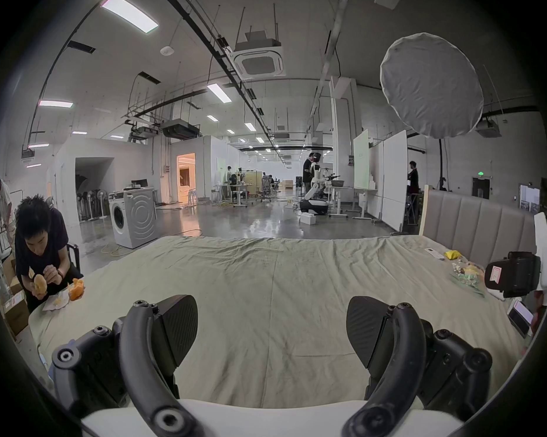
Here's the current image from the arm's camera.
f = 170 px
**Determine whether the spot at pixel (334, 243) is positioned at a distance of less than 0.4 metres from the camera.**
No

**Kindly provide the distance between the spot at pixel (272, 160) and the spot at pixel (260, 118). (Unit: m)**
2.15

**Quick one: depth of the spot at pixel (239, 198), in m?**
5.71

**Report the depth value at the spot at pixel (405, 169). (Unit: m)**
2.08

